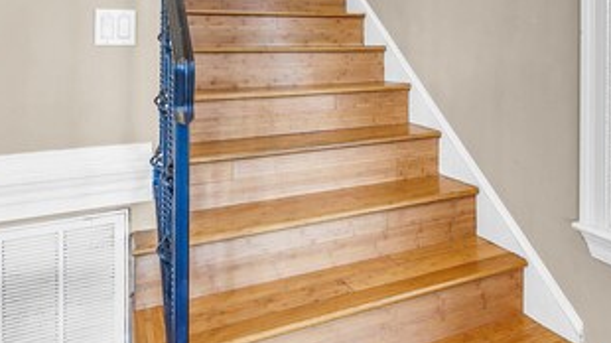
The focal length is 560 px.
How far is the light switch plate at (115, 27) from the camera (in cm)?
170.7
